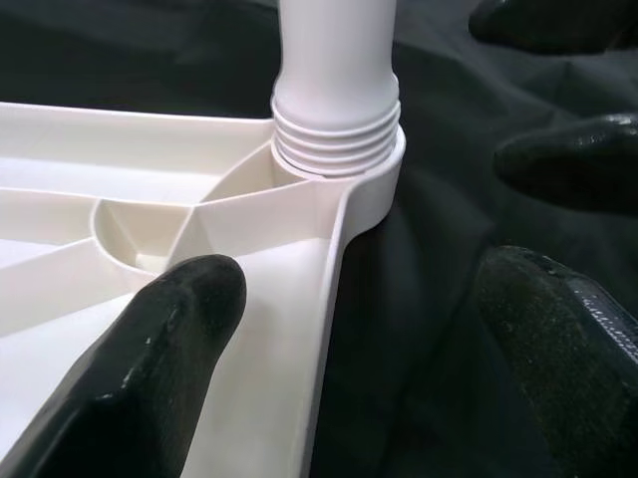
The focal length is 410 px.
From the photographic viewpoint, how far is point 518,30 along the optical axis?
156 mm

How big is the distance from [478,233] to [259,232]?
0.301 ft

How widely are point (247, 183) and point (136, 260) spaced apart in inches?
2.16

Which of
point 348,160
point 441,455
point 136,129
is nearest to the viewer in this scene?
point 441,455

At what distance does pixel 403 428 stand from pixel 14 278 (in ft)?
0.456

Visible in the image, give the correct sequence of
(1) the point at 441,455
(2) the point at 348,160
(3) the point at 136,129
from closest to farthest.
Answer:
(1) the point at 441,455, (2) the point at 348,160, (3) the point at 136,129

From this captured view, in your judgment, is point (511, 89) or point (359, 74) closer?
point (359, 74)

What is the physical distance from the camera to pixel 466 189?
0.188 m

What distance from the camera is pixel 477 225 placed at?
0.176m

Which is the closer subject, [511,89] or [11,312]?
[11,312]

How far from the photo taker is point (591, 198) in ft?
0.380

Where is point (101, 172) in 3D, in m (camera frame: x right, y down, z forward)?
(-0.111, -0.033, 0.203)

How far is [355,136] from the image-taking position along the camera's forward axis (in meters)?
0.146

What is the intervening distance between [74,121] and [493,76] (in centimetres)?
22.7

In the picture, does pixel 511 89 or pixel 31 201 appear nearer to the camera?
pixel 31 201

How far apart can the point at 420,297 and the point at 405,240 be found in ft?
0.093

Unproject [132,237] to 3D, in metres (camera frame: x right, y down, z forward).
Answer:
(-0.076, 0.000, 0.161)

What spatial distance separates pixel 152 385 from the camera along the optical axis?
0.059 metres

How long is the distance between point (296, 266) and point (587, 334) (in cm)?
10.6

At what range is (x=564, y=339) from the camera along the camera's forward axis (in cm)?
6.8

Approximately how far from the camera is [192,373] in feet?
0.243

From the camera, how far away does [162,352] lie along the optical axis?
0.202 ft

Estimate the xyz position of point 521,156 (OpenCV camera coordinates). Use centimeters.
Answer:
(5.9, -2.4, 12.0)
